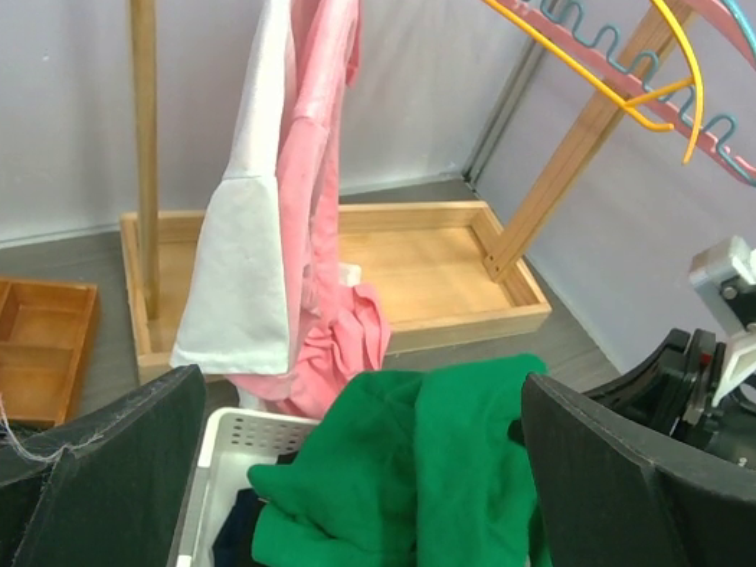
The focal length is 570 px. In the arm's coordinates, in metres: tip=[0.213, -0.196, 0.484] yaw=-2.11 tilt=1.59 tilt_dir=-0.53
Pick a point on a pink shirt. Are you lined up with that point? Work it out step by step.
Pink shirt: at (318, 144)
Going straight down, the gripper lands: below the picture
Offset right in the picture ≈ -0.013 m
Offset up in the picture ≈ 0.193 m
Picture right, in the arm's axes = (cos(yaw), sin(yaw)) = (cos(-2.11), sin(-2.11)) = (-0.513, -0.858)
Picture up, in the arm's axes = (-sin(yaw), cos(yaw)) = (0.858, -0.513)
Move = offset right × picture right + offset up × picture up = -0.013 × (-0.513, -0.858) + 0.193 × (0.858, -0.513) = (0.172, -0.088) m
New position = tip + move = (0.213, -0.196) + (0.172, -0.088) = (0.385, -0.284) m
Length of the move = √(0.172² + (-0.088)²) = 0.193 m
Lined up (within 0.02 m)? 0.193 ≥ 0.02, so no
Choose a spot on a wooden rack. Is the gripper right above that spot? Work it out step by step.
Wooden rack: at (140, 115)
Going straight down, the gripper lands: below the picture
Offset right in the picture ≈ -0.149 m
Offset up in the picture ≈ 0.337 m
Picture right, in the arm's axes = (cos(yaw), sin(yaw)) = (cos(-2.11), sin(-2.11)) = (-0.513, -0.858)
Picture up, in the arm's axes = (-sin(yaw), cos(yaw)) = (0.858, -0.513)
Move = offset right × picture right + offset up × picture up = -0.149 × (-0.513, -0.858) + 0.337 × (0.858, -0.513) = (0.366, -0.045) m
New position = tip + move = (0.213, -0.196) + (0.366, -0.045) = (0.579, -0.241) m
Length of the move = √(0.366² + (-0.045)²) = 0.369 m
Lined up (within 0.02 m)? 0.369 ≥ 0.02, so no
